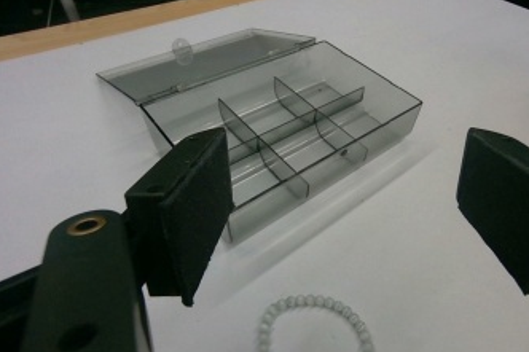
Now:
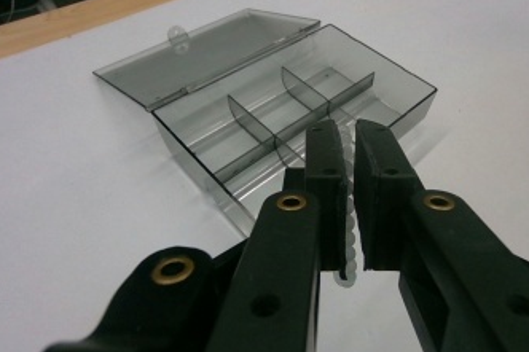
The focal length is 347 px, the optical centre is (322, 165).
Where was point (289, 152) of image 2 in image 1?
[272, 154]
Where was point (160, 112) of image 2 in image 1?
[149, 108]
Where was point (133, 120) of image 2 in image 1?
[126, 118]
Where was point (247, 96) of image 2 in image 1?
[240, 103]
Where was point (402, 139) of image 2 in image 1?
[388, 151]
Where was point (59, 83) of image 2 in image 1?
[63, 82]
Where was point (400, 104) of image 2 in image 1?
[386, 116]
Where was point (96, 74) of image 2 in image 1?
[98, 75]
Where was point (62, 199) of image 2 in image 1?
[45, 185]
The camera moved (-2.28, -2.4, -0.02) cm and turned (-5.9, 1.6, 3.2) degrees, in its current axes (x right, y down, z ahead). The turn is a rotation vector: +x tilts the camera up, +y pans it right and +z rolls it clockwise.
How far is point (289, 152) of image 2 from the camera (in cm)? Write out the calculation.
In image 1: (272, 154)
Lens distortion: small
Without the rotation = (272, 154) rotated by (5.9, -1.6, -3.2) degrees = (260, 121)
Disparity in y = 121 - 152 = -31 px
Pixels from centre = 121 - 165 = -44 px
Depth = (focal length × move down - pixels from centre × move ahead) / disparity = (347 × (-2.4) - (-44) × (-0.02)) / (-31) = (-832.8 - 0.88) / (-31) = -833.68 / (-31) = 26.9 cm
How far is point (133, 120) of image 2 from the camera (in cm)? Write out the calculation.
In image 1: (126, 118)
Lens distortion: small
Without the rotation = (126, 118) rotated by (5.9, -1.6, -3.2) degrees = (106, 92)
Disparity in y = 92 - 120 = -28 px
Pixels from centre = 92 - 165 = -73 px
Depth = (focal length × move down - pixels from centre × move ahead) / disparity = (347 × (-2.4) - (-73) × (-0.02)) / (-28) = (-832.8 - 1.46) / (-28) = -834.26 / (-28) = 29.8 cm
